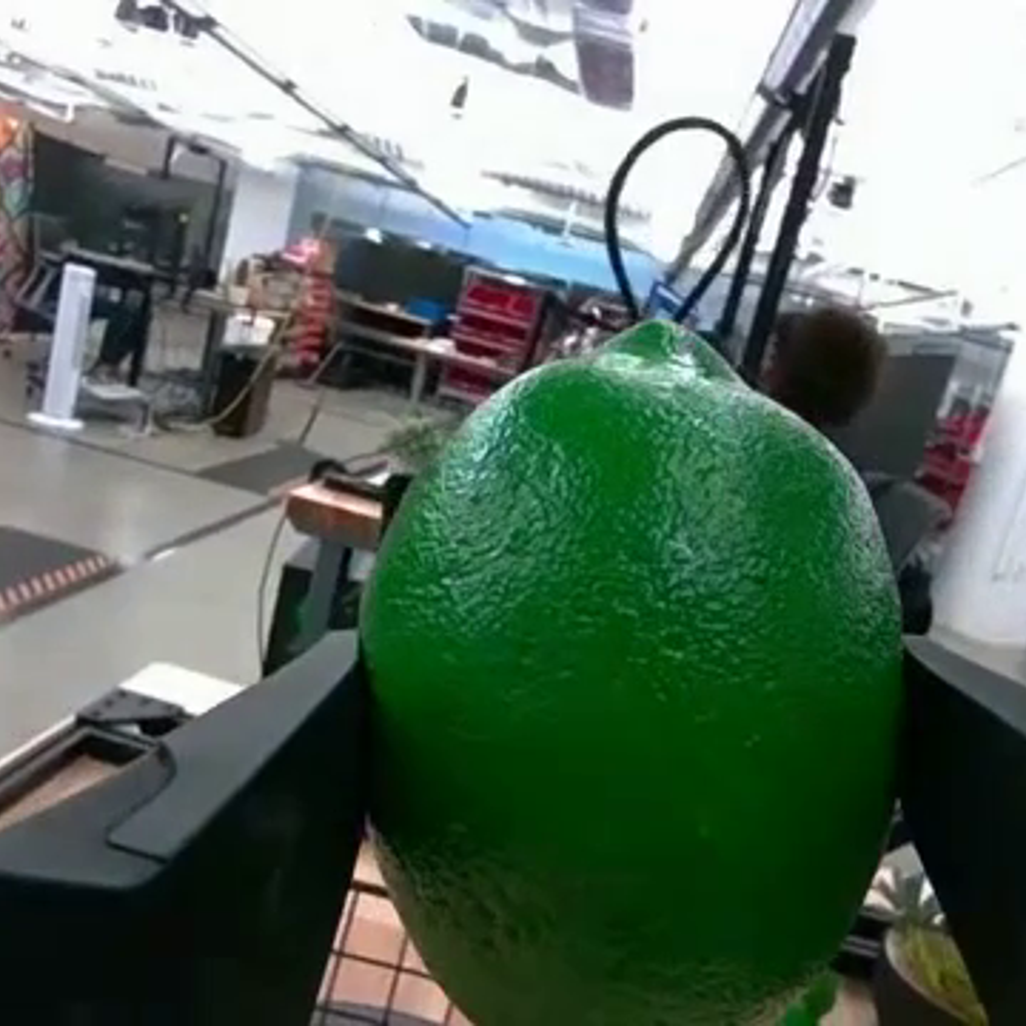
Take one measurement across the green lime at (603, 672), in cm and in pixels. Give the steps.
True span ~ 5.4 cm
Opposite edges: (366, 672), (902, 672)
Span in the image = 902 - 366 = 536 px
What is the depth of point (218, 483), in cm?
482.4
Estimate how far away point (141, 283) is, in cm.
527.5
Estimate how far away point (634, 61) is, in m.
4.838
